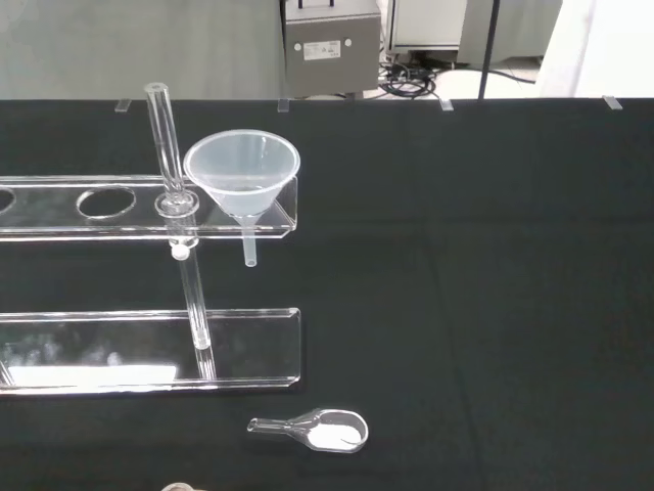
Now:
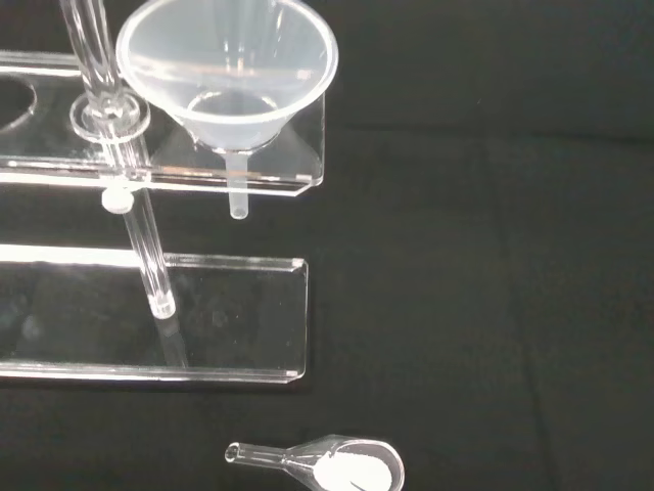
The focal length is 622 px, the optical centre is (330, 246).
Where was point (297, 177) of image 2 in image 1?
[282, 226]
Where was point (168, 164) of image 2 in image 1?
[208, 225]
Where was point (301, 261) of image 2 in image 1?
[296, 309]
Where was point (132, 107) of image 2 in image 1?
[189, 200]
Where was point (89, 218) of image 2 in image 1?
[149, 291]
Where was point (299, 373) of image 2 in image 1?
[296, 377]
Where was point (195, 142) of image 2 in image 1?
[224, 213]
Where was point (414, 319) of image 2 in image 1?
[376, 343]
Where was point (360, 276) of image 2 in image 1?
[337, 318]
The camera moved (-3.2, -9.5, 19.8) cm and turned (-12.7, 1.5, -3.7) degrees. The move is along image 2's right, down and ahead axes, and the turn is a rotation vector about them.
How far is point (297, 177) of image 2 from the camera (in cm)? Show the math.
Same point in image 1: (282, 226)
Lens distortion: small
With the camera's turn undone = (282, 226) rotated by (12.7, -1.5, 3.7) degrees = (270, 81)
Shift in y = 81 - 177 = -96 px
Pixels from centre = 81 - 246 = -165 px
Depth = (focal length * move down - pixels from centre * move ahead) / shift = (622 * (-9.5) - (-165) * 19.8) / (-96) = (-5909 - (-3267)) / (-96) = -2642 / (-96) = 27.5 cm
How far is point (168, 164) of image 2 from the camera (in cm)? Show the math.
Same point in image 1: (208, 225)
Lens distortion: small
With the camera's turn undone = (208, 225) rotated by (12.7, -1.5, 3.7) degrees = (193, 74)
Shift in y = 74 - 164 = -90 px
Pixels from centre = 74 - 246 = -172 px
Depth = (focal length * move down - pixels from centre * move ahead) / shift = (622 * (-9.5) - (-172) * 19.8) / (-90) = (-5909 - (-3405.6)) / (-90) = -2503.4 / (-90) = 27.8 cm
